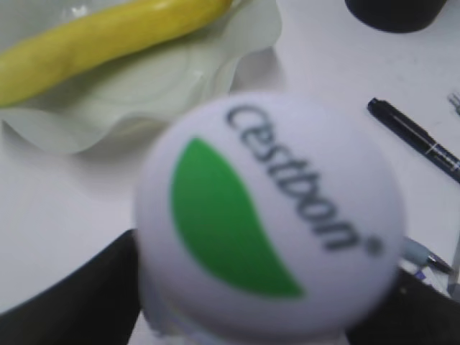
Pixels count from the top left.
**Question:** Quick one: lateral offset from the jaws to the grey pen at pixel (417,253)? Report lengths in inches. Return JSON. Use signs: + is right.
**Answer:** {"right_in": 4.0}

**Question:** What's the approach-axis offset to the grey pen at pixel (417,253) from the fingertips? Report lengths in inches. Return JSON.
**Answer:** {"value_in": 2.7}

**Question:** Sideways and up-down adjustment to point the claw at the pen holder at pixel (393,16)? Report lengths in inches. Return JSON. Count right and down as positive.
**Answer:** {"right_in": 4.7, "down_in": -3.2}

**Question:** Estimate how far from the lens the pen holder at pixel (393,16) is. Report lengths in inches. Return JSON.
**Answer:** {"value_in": 10.7}

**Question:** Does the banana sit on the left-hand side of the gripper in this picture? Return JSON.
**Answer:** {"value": true}

